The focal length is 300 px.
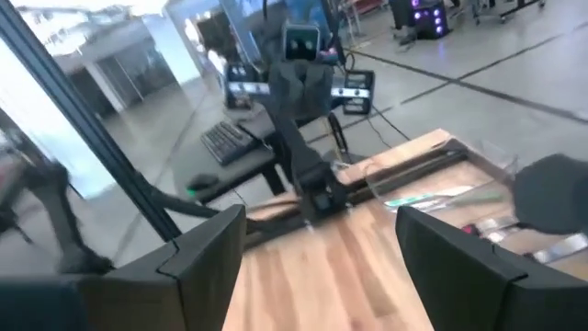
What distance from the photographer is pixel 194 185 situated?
97.5 centimetres

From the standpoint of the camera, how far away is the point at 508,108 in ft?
7.83

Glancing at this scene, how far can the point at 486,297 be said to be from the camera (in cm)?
6.3

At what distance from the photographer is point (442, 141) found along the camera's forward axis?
807 mm

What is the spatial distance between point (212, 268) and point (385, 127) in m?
2.88

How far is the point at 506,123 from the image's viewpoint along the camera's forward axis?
2.24 meters

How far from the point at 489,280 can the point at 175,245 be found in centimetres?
7.2

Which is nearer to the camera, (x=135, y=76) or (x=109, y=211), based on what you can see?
(x=109, y=211)

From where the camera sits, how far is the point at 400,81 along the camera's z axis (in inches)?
141.00

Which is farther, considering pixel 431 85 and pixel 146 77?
pixel 146 77

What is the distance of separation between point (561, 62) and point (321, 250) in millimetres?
3257

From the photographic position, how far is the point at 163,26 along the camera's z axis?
15.018 feet

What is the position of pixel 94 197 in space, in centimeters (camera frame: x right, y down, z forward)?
(-266.8, 40.2, 395.1)

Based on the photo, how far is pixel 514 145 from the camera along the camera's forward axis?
79.48 inches

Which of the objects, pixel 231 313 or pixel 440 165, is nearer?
pixel 231 313

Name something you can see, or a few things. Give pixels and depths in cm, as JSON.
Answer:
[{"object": "thin silvery-green tools", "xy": [443, 195], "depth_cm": 65.3}]

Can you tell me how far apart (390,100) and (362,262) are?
2.94 m

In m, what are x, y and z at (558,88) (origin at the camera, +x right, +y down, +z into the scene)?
(2.112, -0.626, 2.365)
